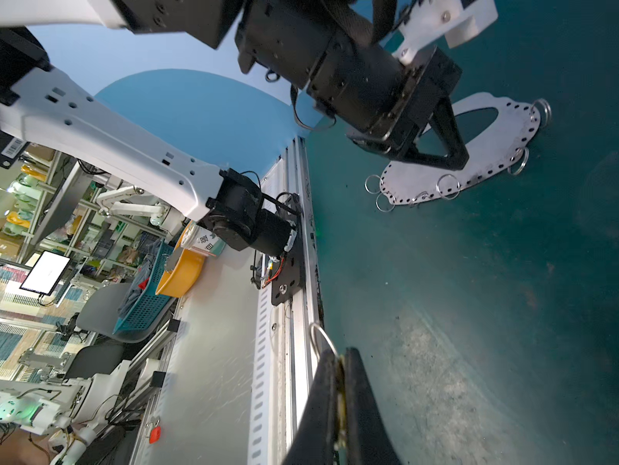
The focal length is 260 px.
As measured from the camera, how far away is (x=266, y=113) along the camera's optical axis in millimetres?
624

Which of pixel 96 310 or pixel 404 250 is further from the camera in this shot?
pixel 96 310

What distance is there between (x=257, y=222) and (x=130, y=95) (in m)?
0.443

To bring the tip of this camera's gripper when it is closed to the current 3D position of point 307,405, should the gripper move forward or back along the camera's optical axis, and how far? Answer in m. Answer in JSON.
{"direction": "back", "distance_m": 0.025}

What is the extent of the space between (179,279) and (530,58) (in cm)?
82.6

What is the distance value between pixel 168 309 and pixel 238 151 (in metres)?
0.814

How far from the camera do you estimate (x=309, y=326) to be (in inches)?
13.25

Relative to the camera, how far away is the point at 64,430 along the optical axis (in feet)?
2.471

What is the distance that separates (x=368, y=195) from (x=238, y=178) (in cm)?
18.7

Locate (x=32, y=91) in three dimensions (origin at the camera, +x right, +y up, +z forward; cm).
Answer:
(-24.1, 11.6, 24.7)

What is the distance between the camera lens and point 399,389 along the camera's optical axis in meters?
0.219

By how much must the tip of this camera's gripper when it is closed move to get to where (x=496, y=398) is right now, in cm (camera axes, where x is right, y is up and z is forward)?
(11.2, -5.8, 6.8)

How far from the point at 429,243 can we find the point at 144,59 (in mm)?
636

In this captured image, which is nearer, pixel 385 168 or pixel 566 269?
pixel 566 269

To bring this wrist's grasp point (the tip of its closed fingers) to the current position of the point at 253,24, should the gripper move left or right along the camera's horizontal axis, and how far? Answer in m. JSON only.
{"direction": "left", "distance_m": 0.043}

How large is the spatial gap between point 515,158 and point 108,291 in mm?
1628

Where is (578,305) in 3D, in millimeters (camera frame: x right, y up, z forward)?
(166, -42, 147)

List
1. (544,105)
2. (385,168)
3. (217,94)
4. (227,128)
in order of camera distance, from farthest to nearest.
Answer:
1. (227,128)
2. (217,94)
3. (385,168)
4. (544,105)

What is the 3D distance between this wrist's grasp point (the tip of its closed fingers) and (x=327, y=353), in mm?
8

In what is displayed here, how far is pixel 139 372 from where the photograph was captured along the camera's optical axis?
0.868m

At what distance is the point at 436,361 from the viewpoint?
20.3 cm

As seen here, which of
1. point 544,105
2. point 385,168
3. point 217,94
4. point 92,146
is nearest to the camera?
point 544,105

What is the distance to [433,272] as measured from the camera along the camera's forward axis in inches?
9.12

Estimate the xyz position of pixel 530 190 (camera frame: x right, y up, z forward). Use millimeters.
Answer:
(178, 31, 190)

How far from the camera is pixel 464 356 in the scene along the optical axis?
188 mm

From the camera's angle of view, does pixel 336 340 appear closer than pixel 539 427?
No

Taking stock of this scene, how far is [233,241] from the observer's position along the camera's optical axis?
0.395 metres
